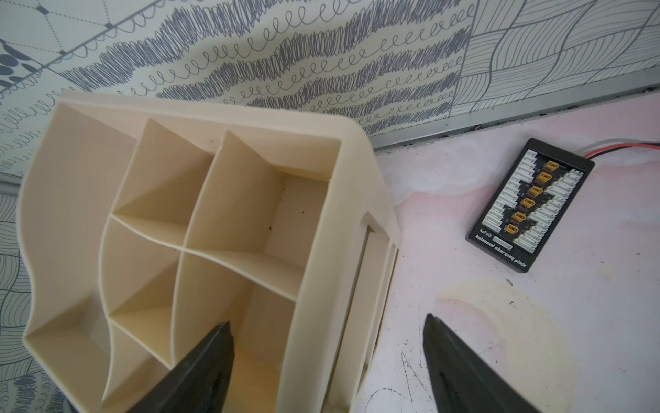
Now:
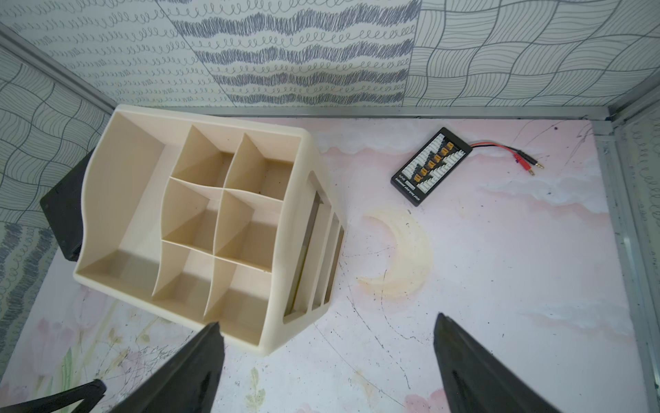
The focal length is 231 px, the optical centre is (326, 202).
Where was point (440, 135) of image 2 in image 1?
[530, 152]
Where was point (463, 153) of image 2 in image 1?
[579, 173]
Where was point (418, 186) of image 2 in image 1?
[516, 242]
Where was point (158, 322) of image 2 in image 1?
out of view
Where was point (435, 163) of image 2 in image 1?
[534, 199]
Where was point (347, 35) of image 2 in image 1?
[361, 53]
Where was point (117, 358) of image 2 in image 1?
out of view
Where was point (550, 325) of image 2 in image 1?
out of view
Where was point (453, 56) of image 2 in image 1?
[540, 31]
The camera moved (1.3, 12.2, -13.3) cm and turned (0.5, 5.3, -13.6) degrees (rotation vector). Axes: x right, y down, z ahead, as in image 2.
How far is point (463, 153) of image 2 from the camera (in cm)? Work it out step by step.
Same point in image 1: (579, 173)
Lens distortion: small
Without the rotation = (579, 173) rotated by (-0.5, -5.3, 13.6) degrees = (536, 230)
Shift in y = 230 - 153 = 77 px
Pixels from centre = 230 - 202 = 28 px
Depth = (focal length * move down - pixels from centre * move ahead) / shift = (231 * 12.2 - 28 * (-13.3)) / 77 = (2818.2 - (-372.4)) / 77 = 3190.6 / 77 = 41.4 cm
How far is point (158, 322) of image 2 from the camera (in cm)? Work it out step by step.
Same point in image 1: out of view, so can't triangulate
Depth by eye ≈ 45.1 cm
